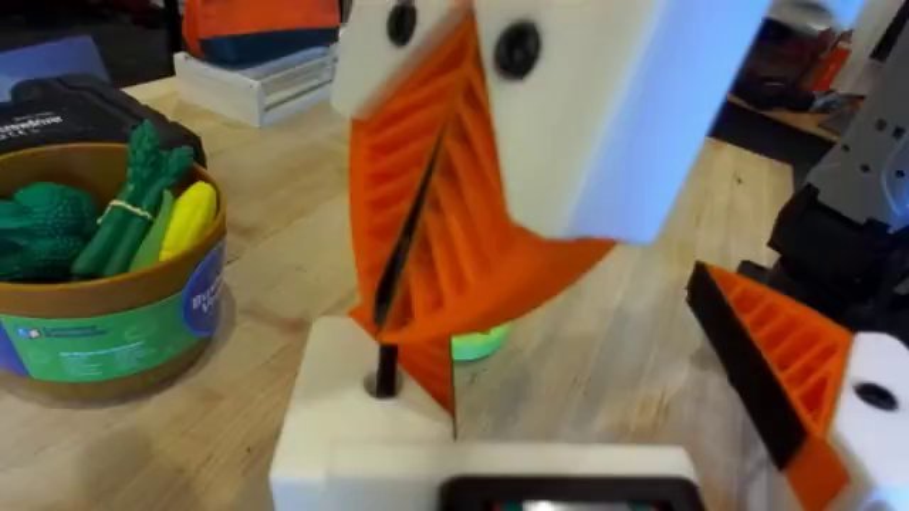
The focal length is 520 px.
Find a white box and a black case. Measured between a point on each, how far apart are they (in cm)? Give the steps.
White box: at (254, 85), depth ≈ 55.8 cm
Black case: at (85, 107), depth ≈ 43.1 cm
Offset across the image ≈ 11.1 cm
Depth offset = 55.8 - 43.1 = 12.7 cm
Straight-line distance = √(offset across the image² + depth offset²) = √(11.1² + 12.7²) = 16.9 cm
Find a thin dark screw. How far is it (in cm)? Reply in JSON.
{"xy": [387, 372], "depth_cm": 13.2}
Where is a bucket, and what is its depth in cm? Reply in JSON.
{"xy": [101, 283], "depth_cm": 23.5}
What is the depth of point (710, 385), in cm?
40.2
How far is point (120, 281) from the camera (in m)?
0.240
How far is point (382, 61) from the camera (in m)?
0.143
